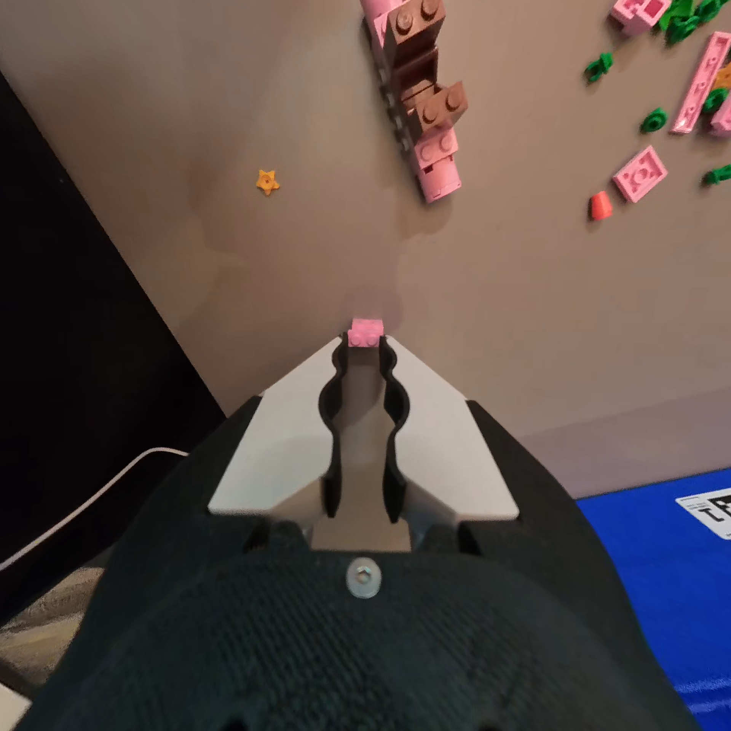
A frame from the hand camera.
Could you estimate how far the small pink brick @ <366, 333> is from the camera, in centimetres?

Around 15.1 centimetres.

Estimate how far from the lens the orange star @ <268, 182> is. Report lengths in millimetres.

The depth is 140 millimetres.

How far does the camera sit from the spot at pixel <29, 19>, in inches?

Depth: 4.7 inches.

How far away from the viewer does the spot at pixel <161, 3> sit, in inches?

It's roughly 4.6 inches from the lens.

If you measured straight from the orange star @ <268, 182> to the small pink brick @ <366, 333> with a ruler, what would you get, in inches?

I get 3.2 inches.

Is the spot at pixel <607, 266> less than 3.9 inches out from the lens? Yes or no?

No

